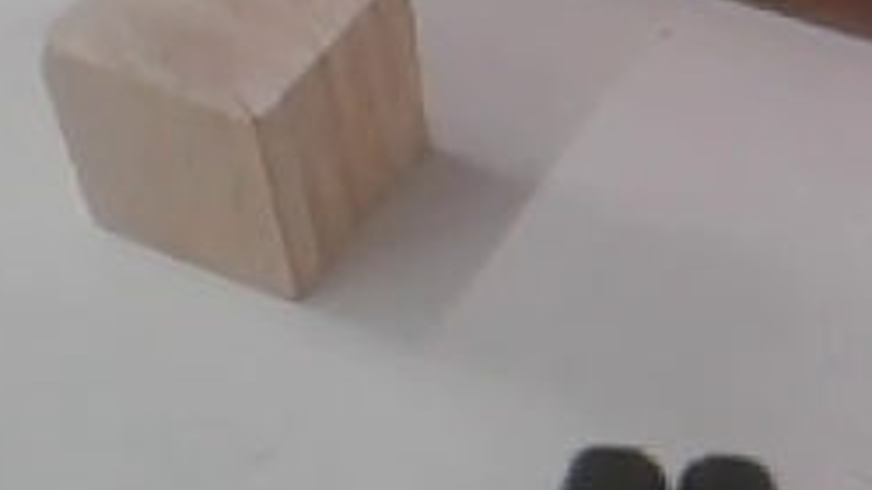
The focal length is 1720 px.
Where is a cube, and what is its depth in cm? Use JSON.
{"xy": [236, 78], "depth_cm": 38.3}
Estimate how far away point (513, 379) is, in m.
0.400
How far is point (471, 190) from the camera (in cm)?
44.4
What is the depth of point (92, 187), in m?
0.423
